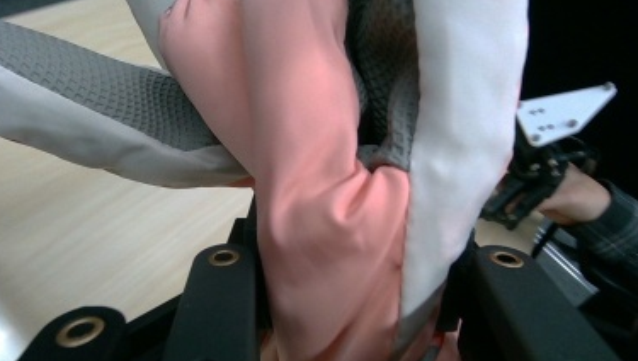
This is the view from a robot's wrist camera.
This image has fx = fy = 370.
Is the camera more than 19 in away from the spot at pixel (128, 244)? No
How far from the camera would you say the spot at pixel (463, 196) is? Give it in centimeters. Its depth is about 7.2 cm.
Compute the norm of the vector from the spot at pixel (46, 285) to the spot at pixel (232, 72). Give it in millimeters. Just about 286 mm.
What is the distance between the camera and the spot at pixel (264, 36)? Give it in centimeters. It's roughly 6.9 cm from the lens.
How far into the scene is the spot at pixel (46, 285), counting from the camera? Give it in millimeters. 273 mm.
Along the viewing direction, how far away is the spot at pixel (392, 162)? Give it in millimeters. Roughly 73 mm.
